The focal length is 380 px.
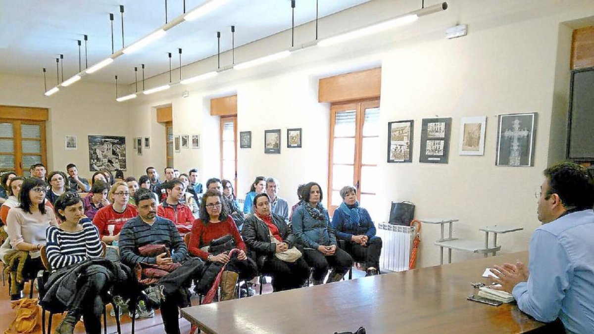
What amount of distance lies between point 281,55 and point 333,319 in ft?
12.6

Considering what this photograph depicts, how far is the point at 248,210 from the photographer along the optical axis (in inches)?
214

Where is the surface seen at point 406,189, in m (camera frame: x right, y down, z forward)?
(1.34, 0.28, 4.65)

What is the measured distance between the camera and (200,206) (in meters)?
3.55

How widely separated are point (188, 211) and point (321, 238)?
154 cm

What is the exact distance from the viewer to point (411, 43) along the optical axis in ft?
14.7

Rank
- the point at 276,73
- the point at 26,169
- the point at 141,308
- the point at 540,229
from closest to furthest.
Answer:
the point at 540,229 → the point at 141,308 → the point at 276,73 → the point at 26,169

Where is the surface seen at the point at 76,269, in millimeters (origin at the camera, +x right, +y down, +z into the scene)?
(-1559, 724, 2697)

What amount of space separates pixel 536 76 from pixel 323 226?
249 centimetres

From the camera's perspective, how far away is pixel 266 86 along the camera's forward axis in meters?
6.62

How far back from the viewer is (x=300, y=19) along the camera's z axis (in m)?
5.61

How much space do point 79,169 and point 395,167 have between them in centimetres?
922

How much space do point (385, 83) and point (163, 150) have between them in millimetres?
7365

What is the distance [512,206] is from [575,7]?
1.84 metres

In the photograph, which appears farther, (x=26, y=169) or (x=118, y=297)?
(x=26, y=169)

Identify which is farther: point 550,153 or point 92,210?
point 92,210

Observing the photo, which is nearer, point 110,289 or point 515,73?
point 110,289

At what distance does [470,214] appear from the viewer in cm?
406

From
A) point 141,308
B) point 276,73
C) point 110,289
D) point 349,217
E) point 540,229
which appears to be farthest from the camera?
point 276,73

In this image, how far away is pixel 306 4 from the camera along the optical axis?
5035mm

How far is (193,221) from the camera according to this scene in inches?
154

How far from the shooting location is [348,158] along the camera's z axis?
573cm

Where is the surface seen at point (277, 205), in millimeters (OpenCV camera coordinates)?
(-261, 529, 5227)
